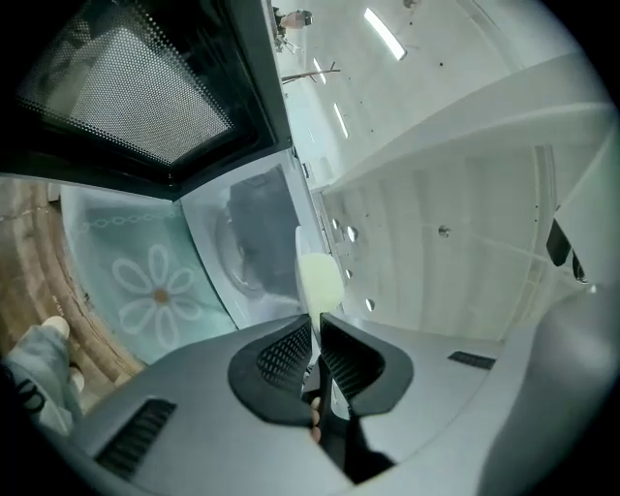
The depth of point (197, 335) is 19.4 centimetres.
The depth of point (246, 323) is 28.5 centimetres.
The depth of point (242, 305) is 29.2 centimetres.
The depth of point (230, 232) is 32.6 centimetres.
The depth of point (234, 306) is 27.5 centimetres.
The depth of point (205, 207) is 24.7 centimetres.
